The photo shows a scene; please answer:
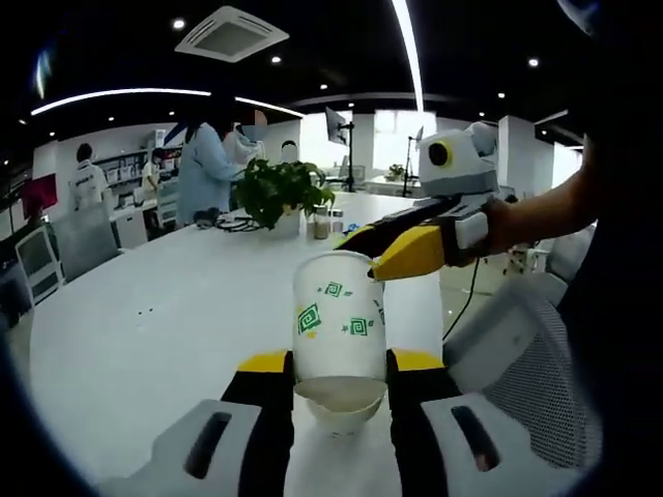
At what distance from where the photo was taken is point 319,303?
118 millimetres

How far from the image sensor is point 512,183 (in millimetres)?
3363

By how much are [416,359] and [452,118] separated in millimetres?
6221

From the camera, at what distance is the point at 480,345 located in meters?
0.27

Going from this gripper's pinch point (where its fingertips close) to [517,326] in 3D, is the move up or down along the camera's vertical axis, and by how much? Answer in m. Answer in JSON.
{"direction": "down", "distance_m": 0.064}

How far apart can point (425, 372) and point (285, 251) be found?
0.67 meters

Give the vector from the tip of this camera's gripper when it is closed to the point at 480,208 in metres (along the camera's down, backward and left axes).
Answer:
(-0.082, -0.020, -0.116)

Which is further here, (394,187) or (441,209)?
(394,187)

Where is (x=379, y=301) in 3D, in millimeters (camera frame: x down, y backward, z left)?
(32, -127, -26)

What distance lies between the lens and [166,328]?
1.064ft

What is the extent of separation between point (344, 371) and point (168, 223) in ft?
10.26

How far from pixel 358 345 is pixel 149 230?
10.625 ft

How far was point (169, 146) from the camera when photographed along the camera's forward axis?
3607 millimetres

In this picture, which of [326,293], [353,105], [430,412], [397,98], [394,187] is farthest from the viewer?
[353,105]

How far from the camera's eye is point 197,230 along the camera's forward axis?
3.053ft

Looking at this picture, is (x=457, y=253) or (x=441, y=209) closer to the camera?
(x=457, y=253)

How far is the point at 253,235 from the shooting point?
0.86 metres

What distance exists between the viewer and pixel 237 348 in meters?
0.32

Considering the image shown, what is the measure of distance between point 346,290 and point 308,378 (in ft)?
0.17

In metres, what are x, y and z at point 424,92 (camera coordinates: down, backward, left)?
(-3.363, -3.583, -1.892)

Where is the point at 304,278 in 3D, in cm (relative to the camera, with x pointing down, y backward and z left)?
(1.9, -13.6, 2.1)

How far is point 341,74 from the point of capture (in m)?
3.41

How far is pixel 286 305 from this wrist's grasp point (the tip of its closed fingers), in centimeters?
34.3

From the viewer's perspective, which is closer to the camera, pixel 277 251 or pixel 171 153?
pixel 277 251

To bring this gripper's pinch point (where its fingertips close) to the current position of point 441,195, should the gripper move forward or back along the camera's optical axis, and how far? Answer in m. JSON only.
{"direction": "forward", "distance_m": 0.080}

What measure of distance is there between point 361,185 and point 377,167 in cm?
176.6

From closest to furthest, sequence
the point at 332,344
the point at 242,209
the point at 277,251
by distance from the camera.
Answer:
the point at 332,344 → the point at 277,251 → the point at 242,209
